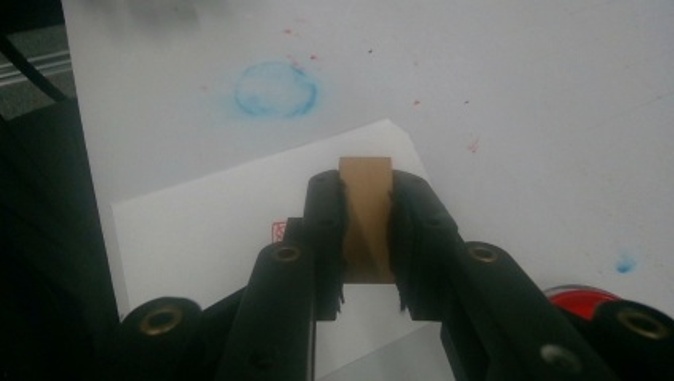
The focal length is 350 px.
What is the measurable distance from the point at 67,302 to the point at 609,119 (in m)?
0.324

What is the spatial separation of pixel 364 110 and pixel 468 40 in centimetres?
10.2

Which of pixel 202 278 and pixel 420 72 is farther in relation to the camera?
pixel 420 72

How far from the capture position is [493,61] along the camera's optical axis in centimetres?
23.4

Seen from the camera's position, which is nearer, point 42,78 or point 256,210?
point 256,210

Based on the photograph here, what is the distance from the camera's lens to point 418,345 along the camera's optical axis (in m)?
0.148

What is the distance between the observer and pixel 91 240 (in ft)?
0.571

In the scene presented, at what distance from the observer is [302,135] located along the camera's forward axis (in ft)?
0.634

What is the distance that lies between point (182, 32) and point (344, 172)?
18.2cm

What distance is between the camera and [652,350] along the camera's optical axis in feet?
0.173

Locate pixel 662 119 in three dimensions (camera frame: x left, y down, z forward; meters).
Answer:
(-0.210, -0.046, 0.222)

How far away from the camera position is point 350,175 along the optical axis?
107 millimetres

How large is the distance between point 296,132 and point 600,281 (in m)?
0.172

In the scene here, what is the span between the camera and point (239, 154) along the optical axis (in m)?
0.184

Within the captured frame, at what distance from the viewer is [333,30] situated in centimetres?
23.5

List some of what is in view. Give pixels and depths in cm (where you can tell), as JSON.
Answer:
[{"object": "blue ring", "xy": [274, 89]}, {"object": "sheet", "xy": [191, 238], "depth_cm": 16.1}, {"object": "small brown wooden block", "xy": [366, 208], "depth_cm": 10.2}]

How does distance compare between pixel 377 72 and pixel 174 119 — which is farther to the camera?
pixel 377 72

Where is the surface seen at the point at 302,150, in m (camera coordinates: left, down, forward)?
(0.018, -0.022, 0.188)
